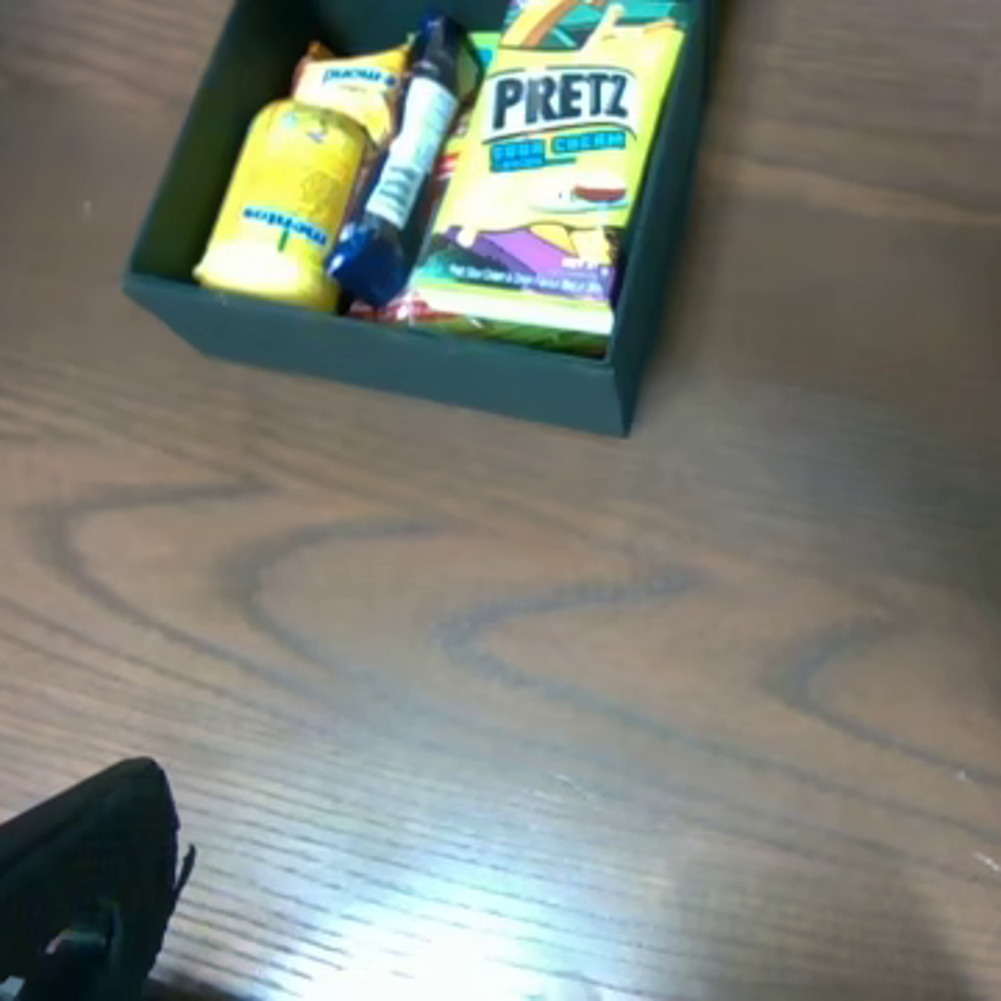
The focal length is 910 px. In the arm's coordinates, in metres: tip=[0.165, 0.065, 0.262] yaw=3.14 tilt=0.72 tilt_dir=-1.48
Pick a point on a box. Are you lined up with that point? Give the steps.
Box: pixel (518, 379)
Where the gripper would land, going straight down: (657, 781)
Gap right in the image ~ -0.051 m
Gap up in the image ~ 0.150 m
Image right, in the arm's axes = (cos(yaw), sin(yaw)) = (cos(3.14), sin(3.14)) = (-1.000, 0.002)
Image up, in the arm's axes = (-sin(yaw), cos(yaw)) = (-0.002, -1.000)
Move = gap right * image right + gap up * image up = -0.051 * (-1.000, 0.002) + 0.150 * (-0.002, -1.000) = (0.051, -0.150) m
Goal = tip + move = (0.165, 0.065) + (0.051, -0.150) = (0.216, -0.085) m
Distance to move = sqrt(0.051**2 + (-0.150)**2) = 0.158 m
Lined up (within 0.02 m)? 0.158 >= 0.02, so no
